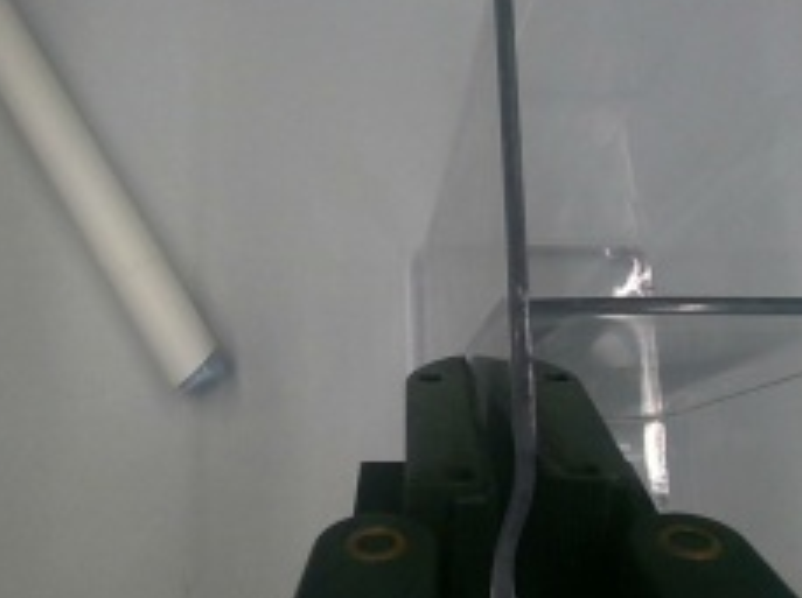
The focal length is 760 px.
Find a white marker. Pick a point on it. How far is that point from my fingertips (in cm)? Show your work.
Where the fingertips would meet: pixel (464, 428), depth ≈ 11.2 cm
White marker: pixel (124, 250), depth ≈ 16.4 cm
Forward = object depth - fingertip depth = 16.4 - 11.2 = 5.2 cm
Right of the fingertips ≈ -6.9 cm
Down from the fingertips ≈ -3.5 cm
Straight-line distance = √(forward² + right² + down²) = √(5.2² + (-6.9)² + (-3.5)²) = 9.3 cm
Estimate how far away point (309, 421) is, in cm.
17.3
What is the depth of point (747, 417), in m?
0.186
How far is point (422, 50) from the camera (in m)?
0.195
